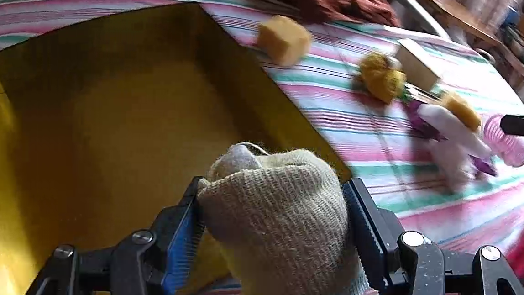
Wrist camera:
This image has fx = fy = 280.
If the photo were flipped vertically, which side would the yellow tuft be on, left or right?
right
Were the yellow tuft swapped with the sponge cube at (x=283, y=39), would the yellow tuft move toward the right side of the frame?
no
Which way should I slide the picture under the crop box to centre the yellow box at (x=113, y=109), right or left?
right
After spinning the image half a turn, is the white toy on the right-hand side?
no
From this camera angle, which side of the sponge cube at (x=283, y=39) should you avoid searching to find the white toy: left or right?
left
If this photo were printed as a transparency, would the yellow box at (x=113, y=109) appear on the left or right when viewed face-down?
right
